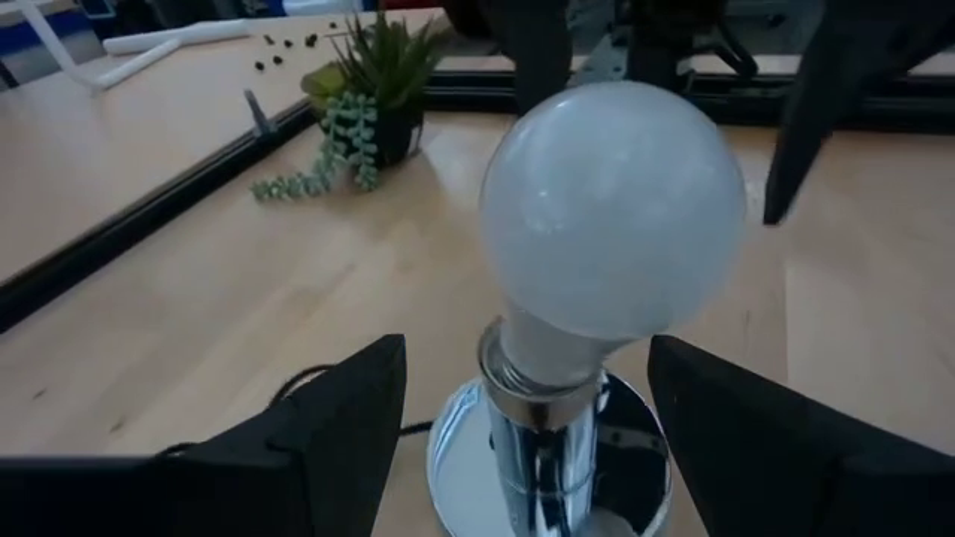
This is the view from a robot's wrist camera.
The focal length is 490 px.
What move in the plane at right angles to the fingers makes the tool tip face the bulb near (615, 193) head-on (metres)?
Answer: right 0.01, up 0.04
